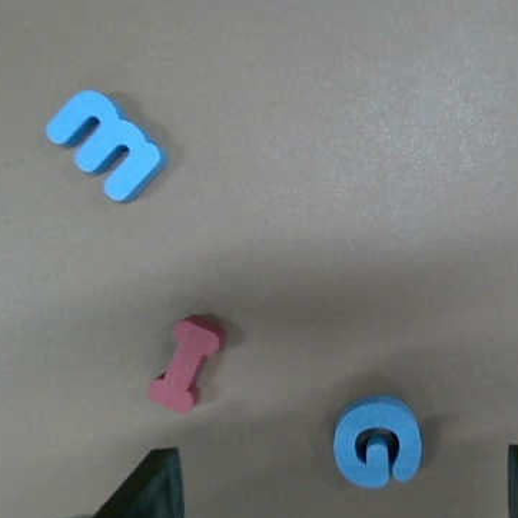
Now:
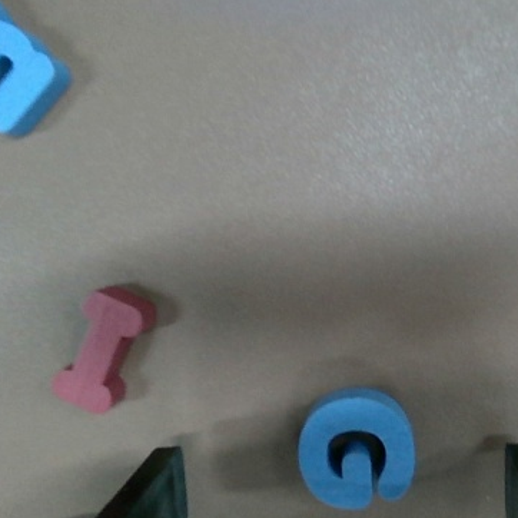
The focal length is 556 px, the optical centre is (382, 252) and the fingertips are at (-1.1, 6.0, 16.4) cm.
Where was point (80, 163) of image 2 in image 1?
[173, 222]
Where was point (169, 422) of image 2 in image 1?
[235, 419]
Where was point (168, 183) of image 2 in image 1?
[237, 236]
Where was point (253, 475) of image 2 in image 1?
[297, 461]
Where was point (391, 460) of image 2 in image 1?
[403, 450]
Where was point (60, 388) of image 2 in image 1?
[154, 393]
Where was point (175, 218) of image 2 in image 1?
[242, 263]
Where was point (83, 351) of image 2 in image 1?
[173, 365]
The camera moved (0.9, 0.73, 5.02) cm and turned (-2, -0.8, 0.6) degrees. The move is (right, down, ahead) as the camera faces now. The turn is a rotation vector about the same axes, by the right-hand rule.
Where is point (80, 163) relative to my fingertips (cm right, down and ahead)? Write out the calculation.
Same point in image 1: (173, 222)
Lens distortion: small
With the camera's turn undone = (173, 222) rotated by (2, 0.8, -0.6) degrees = (181, 205)
Disparity in x = 181 - 80 = 101 px
Pixels from centre = 181 - 382 = -201 px
Depth = (focal length * move right - pixels from centre * move ahead) / disparity = (556 * 0.9 - (-201) * 5.02) / 101 = (500.4 - (-1009.02)) / 101 = 1509.42 / 101 = 14.9 cm
Right of the camera = (x - centre x) * depth / focal length = (80 - 382) * 14.9 / 556 = -8.1 cm
Down from the camera = (y - centre y) * depth / focal length = (163 - 252) * 14.9 / 556 = -2.4 cm
From the fingertips = (right, down, depth) - fingertips = (-8.1, -2.4, 14.9) - (-1.1, 6.0, 16.4) = (-7.0, -8.4, -1.5) cm
Would the fingertips close on that exact spot? no
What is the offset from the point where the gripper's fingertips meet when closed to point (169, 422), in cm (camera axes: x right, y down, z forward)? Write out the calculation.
Same point in image 1: (235, 419)
Lens distortion: small
With the camera's turn undone = (235, 419) rotated by (2, 0.8, -0.6) degrees = (246, 399)
Disparity in x = 246 - 169 = 77 px
Pixels from centre = 246 - 382 = -136 px
Depth = (focal length * move right - pixels from centre * move ahead) / disparity = (556 * 0.9 - (-136) * 5.02) / 77 = (500.4 - (-682.72)) / 77 = 1183.12 / 77 = 15.4 cm
Right of the camera = (x - centre x) * depth / focal length = (169 - 382) * 15.4 / 556 = -5.9 cm
Down from the camera = (y - centre y) * depth / focal length = (422 - 252) * 15.4 / 556 = 4.7 cm
From the fingertips = (right, down, depth) - fingertips = (-5.9, 4.7, 15.4) - (-1.1, 6.0, 16.4) = (-4.8, -1.3, -1.0) cm
Would the fingertips close on that exact spot? maybe
